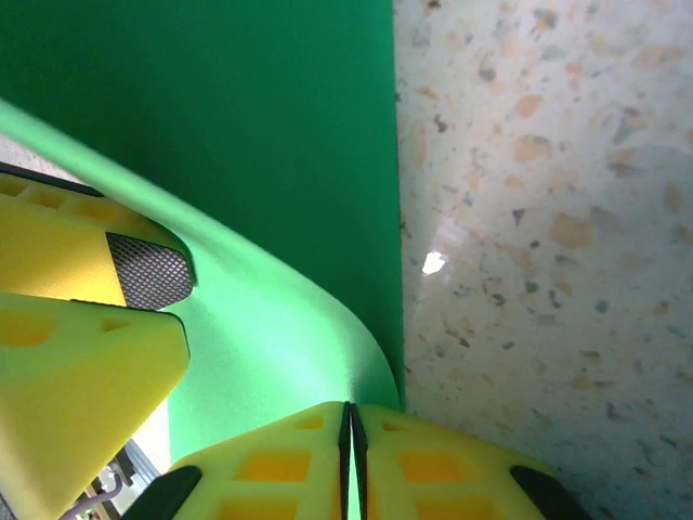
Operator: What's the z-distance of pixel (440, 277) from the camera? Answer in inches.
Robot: 2.5 in, roughly.
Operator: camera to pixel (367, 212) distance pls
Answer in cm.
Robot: Around 6.6 cm.
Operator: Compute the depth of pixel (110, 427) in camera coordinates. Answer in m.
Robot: 0.080 m from the camera.
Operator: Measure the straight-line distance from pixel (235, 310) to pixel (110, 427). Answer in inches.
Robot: Roughly 1.6 in in a straight line.
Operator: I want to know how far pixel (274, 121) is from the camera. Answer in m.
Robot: Maybe 0.072 m.
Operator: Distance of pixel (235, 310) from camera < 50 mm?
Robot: nope
